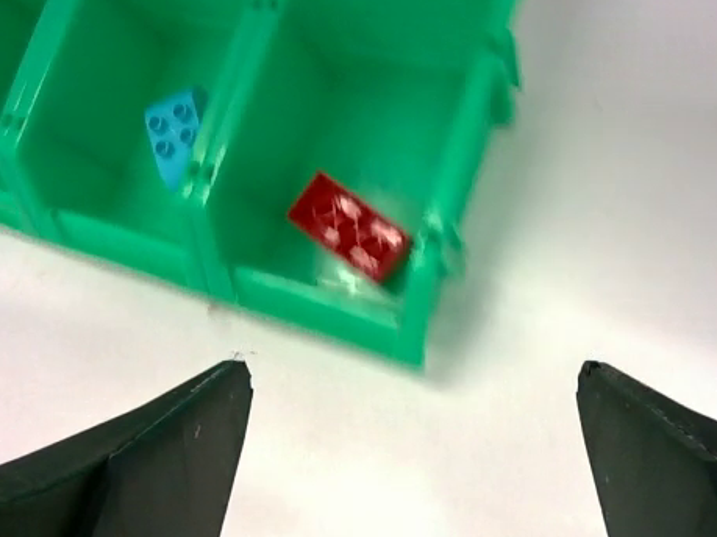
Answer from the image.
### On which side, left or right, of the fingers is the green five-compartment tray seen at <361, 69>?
left

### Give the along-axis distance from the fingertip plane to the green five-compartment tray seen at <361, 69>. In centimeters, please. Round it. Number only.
25

